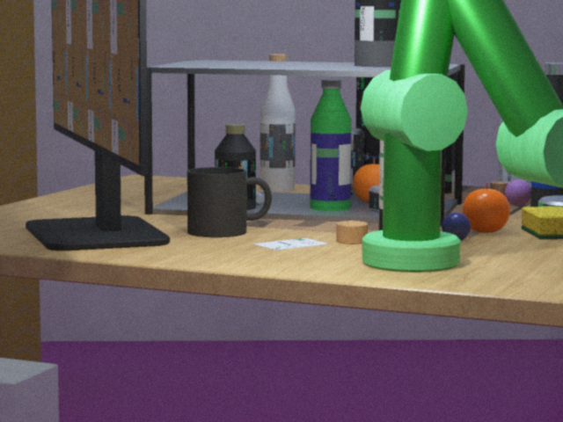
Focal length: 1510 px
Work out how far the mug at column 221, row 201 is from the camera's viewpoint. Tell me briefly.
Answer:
About 2.09 m from the camera.
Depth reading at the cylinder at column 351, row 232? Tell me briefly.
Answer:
I'd estimate 2.05 m.
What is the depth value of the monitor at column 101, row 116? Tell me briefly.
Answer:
2.02 m from the camera.
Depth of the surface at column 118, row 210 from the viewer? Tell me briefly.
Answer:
Roughly 2.09 m from the viewpoint.
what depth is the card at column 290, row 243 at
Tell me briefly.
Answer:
2.05 m from the camera.
